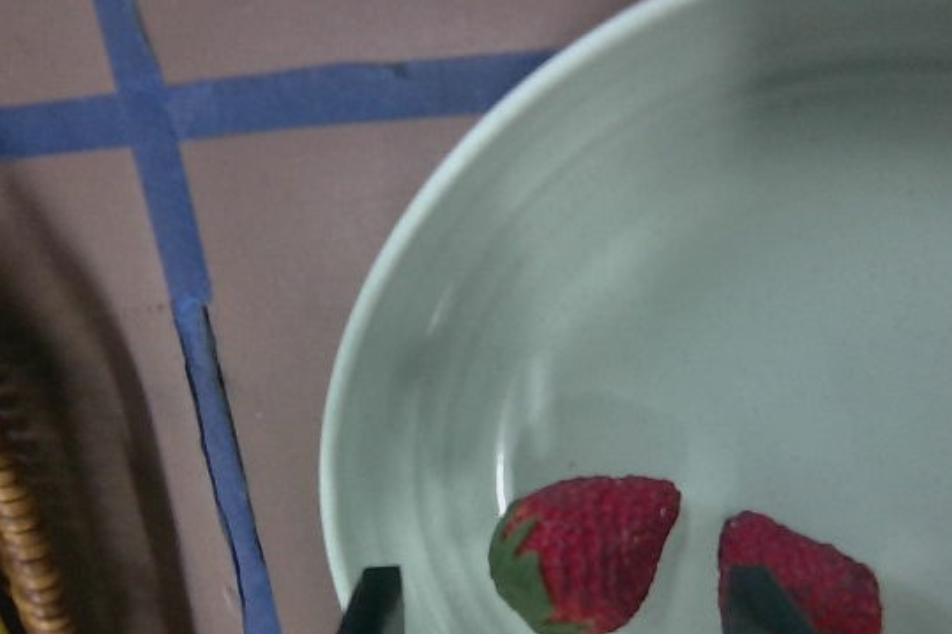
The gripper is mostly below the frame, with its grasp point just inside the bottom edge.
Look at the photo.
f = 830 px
the plate at [737, 258] offset left or right of the gripper (inches) = right by 1.2
Aim at the strawberry at [576, 546] image vertical direction = up
wrist-cam vertical offset from the gripper's centerline to the plate at [737, 258] (inches) = up by 2.6
